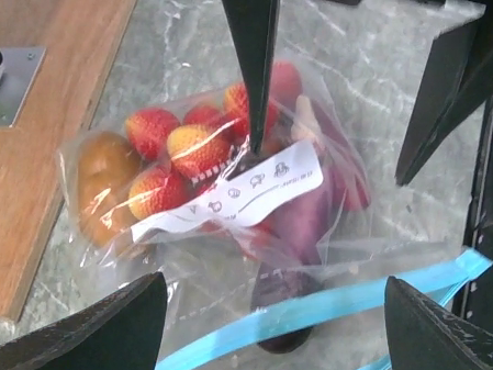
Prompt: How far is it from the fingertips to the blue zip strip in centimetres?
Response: Around 5.1 cm, I'd say.

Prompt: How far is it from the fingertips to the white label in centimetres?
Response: Around 14.3 cm, I'd say.

